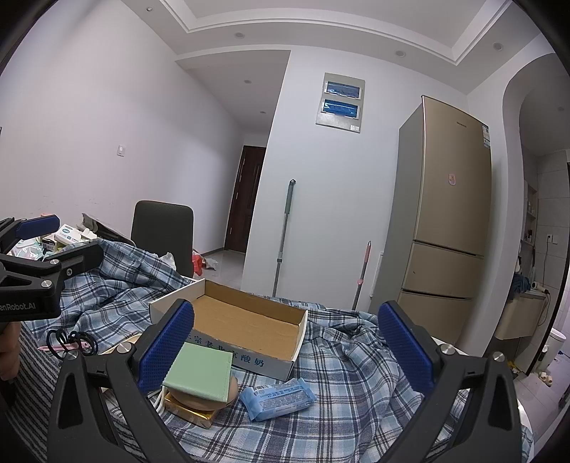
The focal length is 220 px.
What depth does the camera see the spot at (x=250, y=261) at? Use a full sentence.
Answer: Judging by eye, the spot at (x=250, y=261) is 5 ft from the camera.
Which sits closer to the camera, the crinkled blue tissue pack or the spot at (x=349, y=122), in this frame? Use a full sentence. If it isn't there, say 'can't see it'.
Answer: Of the crinkled blue tissue pack and the spot at (x=349, y=122), the shallower in depth is the crinkled blue tissue pack.
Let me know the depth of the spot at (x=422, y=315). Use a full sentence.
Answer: Seen from the camera, the spot at (x=422, y=315) lies at a depth of 3 ft.
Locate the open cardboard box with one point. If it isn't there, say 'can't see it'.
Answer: (x=246, y=324)
